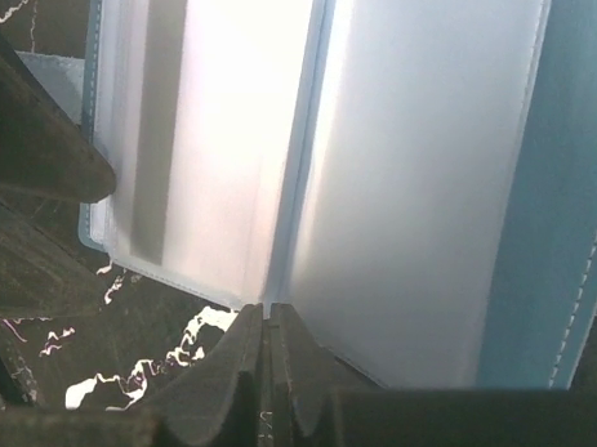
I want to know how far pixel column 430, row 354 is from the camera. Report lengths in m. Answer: ~0.128 m
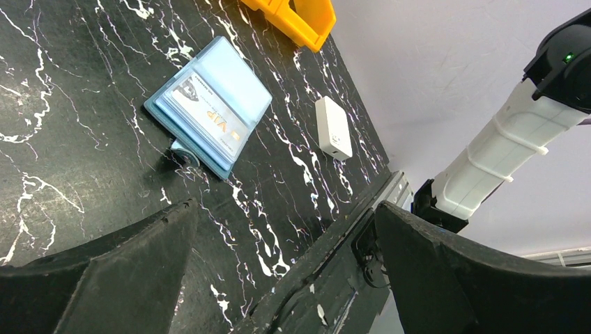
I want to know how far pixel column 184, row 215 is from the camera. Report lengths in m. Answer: ~0.132 m
